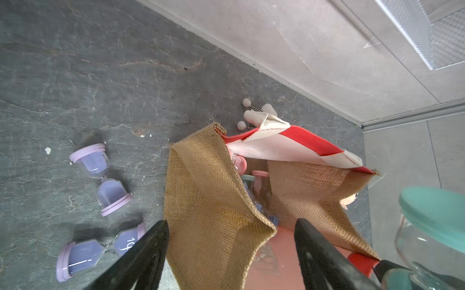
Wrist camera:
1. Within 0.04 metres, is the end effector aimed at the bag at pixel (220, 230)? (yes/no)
No.
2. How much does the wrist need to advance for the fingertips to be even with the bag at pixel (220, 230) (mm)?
51
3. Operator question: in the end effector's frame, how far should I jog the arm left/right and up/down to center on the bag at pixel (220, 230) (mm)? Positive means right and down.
-12, 71
